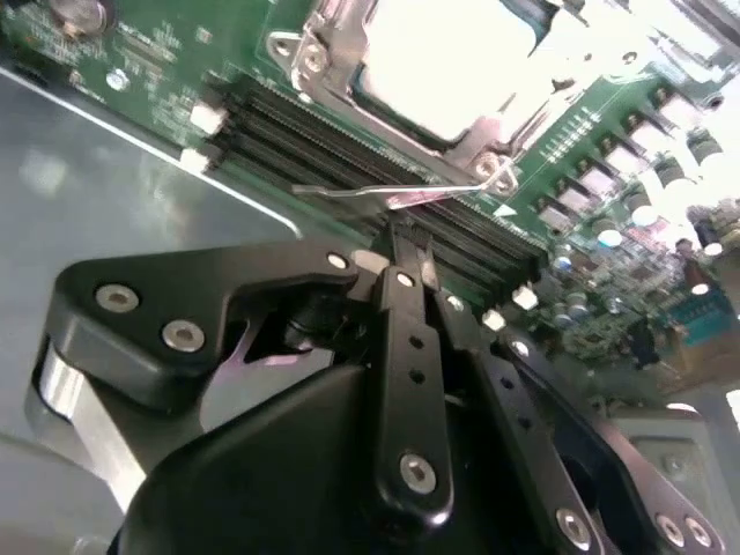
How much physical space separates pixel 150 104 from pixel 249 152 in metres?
0.043

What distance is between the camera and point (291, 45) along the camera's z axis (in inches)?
5.98

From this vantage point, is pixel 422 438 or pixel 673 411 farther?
pixel 673 411

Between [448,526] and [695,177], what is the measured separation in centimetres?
14.9

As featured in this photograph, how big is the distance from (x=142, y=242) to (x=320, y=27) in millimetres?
96

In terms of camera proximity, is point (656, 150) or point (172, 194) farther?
point (172, 194)

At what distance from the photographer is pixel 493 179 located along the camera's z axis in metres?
0.170

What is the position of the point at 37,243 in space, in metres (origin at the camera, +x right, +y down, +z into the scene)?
(-0.107, -0.010, 0.146)

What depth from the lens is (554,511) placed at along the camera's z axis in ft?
0.222

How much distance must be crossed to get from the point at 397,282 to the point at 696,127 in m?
0.112

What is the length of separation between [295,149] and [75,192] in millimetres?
80

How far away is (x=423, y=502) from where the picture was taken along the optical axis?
61 millimetres

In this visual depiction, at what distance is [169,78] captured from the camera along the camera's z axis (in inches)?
6.70

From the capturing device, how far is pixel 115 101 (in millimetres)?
182

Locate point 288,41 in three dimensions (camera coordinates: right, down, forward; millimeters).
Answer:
(-27, -77, 151)

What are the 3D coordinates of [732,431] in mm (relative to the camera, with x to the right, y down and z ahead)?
(138, 60, 172)

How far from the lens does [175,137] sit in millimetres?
189

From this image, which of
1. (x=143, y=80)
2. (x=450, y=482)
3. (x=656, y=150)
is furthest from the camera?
(x=143, y=80)

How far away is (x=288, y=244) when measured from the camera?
0.112 meters

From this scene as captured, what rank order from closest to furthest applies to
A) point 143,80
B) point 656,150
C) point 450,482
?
point 450,482 < point 656,150 < point 143,80

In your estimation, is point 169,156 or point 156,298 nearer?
point 156,298

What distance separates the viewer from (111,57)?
6.64 inches

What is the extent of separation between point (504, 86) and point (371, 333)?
0.301ft
